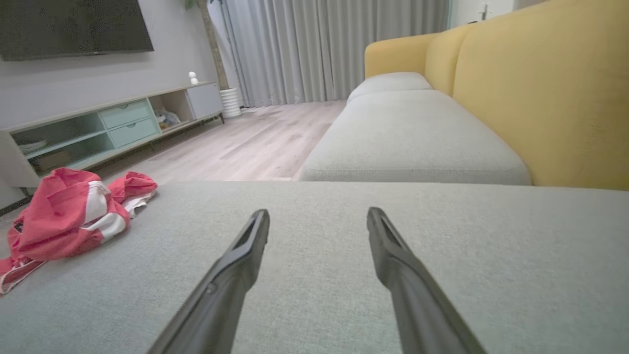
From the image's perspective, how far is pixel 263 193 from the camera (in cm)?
45.8

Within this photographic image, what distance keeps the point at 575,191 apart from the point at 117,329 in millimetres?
638

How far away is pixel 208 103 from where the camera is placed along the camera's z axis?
9.136ft

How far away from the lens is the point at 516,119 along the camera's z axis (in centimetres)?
64.1

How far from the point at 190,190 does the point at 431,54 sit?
91.87 inches

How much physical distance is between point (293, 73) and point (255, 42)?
711mm

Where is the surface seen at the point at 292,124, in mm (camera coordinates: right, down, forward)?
(-239, -776, 2596)

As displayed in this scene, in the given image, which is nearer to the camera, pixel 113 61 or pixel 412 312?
pixel 412 312

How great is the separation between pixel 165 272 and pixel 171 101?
2.875 m

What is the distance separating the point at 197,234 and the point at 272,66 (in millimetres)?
3906

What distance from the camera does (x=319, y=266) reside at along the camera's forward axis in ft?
0.894

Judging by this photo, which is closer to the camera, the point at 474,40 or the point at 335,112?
the point at 474,40

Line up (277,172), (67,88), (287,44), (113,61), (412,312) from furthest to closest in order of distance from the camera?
(287,44) > (113,61) > (67,88) > (277,172) > (412,312)

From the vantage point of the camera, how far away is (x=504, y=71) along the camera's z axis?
726 millimetres

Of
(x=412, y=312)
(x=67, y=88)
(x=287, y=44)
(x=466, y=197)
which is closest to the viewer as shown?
(x=412, y=312)

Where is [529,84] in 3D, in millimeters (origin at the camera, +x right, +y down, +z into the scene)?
(541, -283, 588)

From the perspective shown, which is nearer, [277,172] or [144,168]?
[277,172]

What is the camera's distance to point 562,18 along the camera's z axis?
483 millimetres

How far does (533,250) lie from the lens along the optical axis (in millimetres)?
255

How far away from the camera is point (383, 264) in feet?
0.276

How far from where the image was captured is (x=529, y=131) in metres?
0.575

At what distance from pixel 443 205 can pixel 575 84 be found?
39.8 cm

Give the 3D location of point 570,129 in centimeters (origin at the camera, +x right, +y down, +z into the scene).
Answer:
(50.3, -13.3, 45.2)
